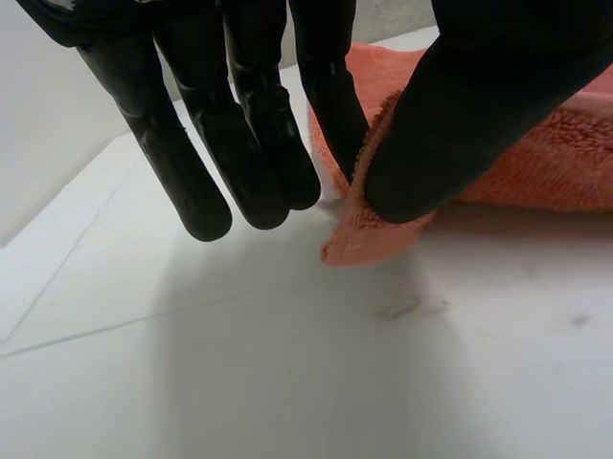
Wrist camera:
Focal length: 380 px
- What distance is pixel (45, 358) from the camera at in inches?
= 6.6
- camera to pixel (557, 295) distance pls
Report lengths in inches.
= 4.9
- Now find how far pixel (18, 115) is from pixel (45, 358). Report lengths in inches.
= 11.4
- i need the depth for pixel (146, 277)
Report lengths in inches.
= 7.9
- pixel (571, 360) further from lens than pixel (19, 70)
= no
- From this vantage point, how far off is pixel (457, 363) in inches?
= 4.6
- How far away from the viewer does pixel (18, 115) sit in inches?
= 13.8
